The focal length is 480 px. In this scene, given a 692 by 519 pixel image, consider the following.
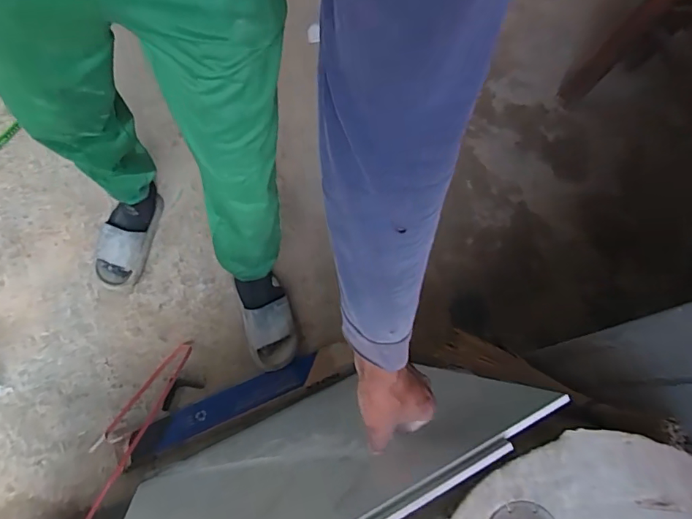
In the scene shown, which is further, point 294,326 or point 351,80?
point 294,326

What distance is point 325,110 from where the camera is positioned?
30.6 centimetres

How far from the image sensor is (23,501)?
0.92 metres

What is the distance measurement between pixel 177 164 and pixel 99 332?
1.542ft

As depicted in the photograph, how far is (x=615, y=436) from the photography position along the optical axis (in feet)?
1.92

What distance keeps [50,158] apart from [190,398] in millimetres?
746

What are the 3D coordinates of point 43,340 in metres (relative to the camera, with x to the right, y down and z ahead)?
(-0.708, 0.189, 1.052)

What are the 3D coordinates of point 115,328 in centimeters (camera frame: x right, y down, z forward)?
(-54.9, 16.4, 108.2)

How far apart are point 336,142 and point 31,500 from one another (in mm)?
1067

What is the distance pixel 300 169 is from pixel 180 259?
37.5cm

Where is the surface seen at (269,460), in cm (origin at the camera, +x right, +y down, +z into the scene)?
(-13.0, 33.9, 78.1)

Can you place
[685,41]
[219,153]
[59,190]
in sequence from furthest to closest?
[685,41], [59,190], [219,153]

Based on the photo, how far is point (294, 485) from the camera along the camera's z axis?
728mm

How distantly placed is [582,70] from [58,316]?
1587mm

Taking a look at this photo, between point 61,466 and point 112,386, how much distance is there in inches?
7.46

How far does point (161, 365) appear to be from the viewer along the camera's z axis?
41.94 inches

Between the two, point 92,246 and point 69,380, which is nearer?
point 69,380

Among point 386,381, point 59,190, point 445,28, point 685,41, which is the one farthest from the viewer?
point 685,41

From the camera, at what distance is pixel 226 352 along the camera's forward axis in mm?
1089

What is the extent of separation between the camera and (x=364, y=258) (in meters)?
0.36

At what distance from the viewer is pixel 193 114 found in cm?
60.2

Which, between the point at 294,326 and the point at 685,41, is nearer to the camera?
the point at 294,326

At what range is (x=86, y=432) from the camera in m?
0.98
